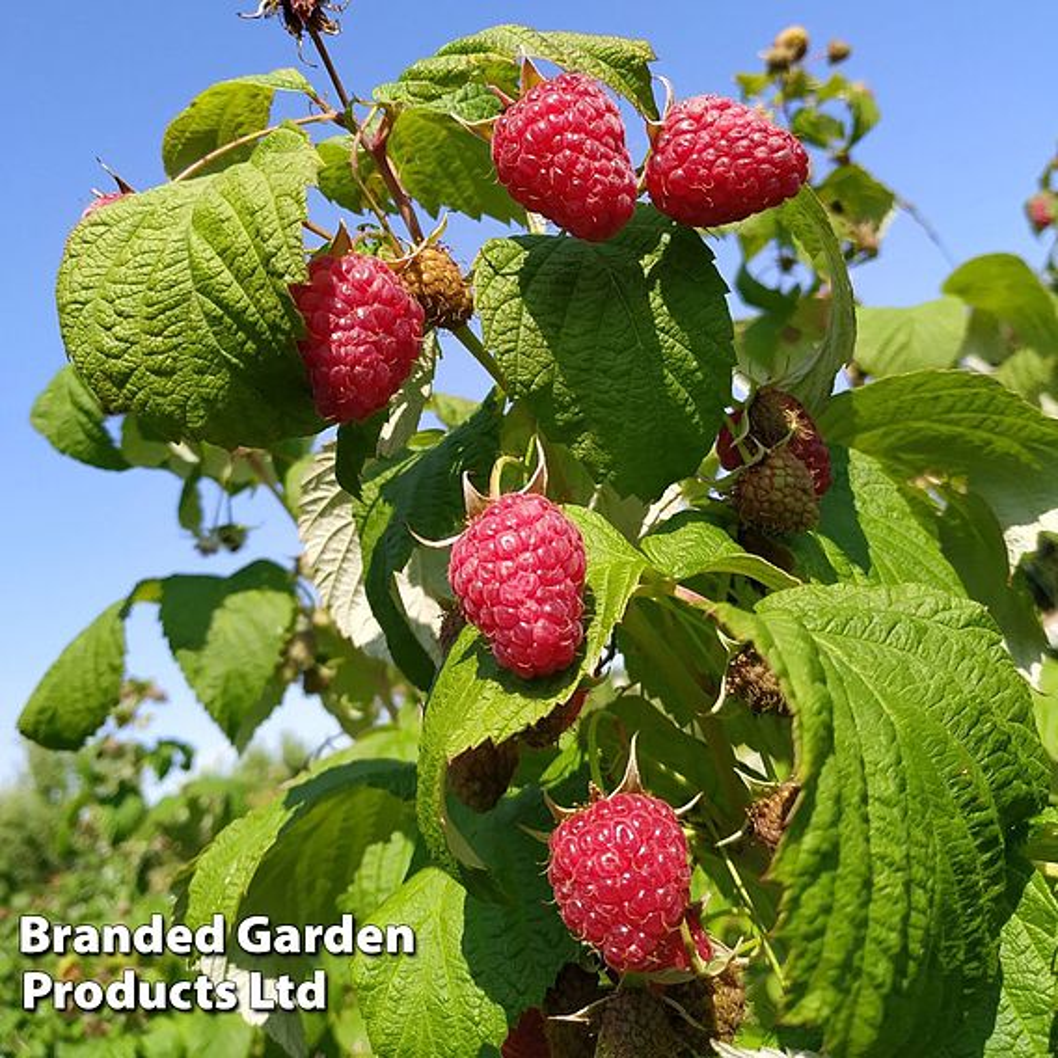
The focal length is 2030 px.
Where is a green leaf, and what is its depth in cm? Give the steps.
Position in the image: (893, 805)
Edges: (889, 1055), (896, 589)
Apparent size = √((896 − 889)² + (1055 − 589)²) = 466 px
Actual size ≈ 6.0 cm
Distance = focal length × actual size ÷ apparent size = 2030 × 6.0 ÷ 466 = 26.1 cm
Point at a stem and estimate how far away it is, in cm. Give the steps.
Position in the image: (248, 140)
Edges: (174, 177), (332, 110)
Apparent size = √((332 − 174)² + (177 − 110)²) = 172 px
Actual size ≈ 2.7 cm
Distance = focal length × actual size ÷ apparent size = 2030 × 2.7 ÷ 172 = 31.9 cm
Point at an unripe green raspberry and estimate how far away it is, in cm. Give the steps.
Position in the image: (777, 494)
Edges: (738, 477), (818, 515)
Apparent size = √((818 − 738)² + (515 − 477)²) = 89 px
Actual size ≈ 1.4 cm
Distance = focal length × actual size ÷ apparent size = 2030 × 1.4 ÷ 89 = 31.9 cm
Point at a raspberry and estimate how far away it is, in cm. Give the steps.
Position in the image: (522, 582)
Edges: (507, 494), (541, 675)
Apparent size = √((541 − 507)² + (675 − 494)²) = 184 px
Actual size ≈ 2.5 cm
Distance = focal length × actual size ÷ apparent size = 2030 × 2.5 ÷ 184 = 27.6 cm
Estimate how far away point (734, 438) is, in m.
0.319
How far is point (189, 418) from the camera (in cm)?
29.1
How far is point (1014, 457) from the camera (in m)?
0.354
